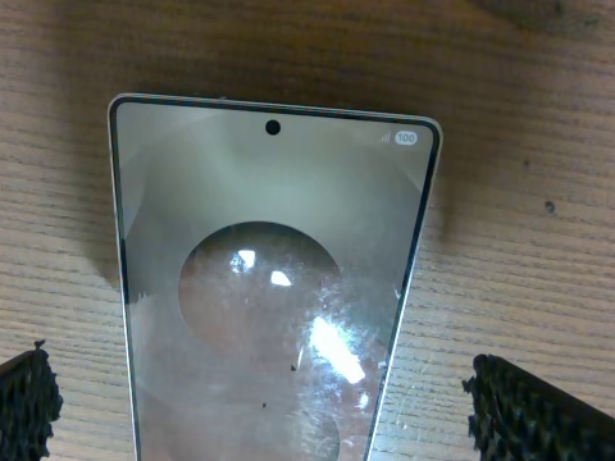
| the surface at (501, 218) camera depth | 11.8 centimetres. |
| Euclidean distance the surface at (546, 266) to the surface at (169, 328) | 11.0 centimetres. |
| depth at the surface at (546, 266) | 12.5 centimetres. |
| the surface at (169, 328) depth (from camera) | 11.7 centimetres. |
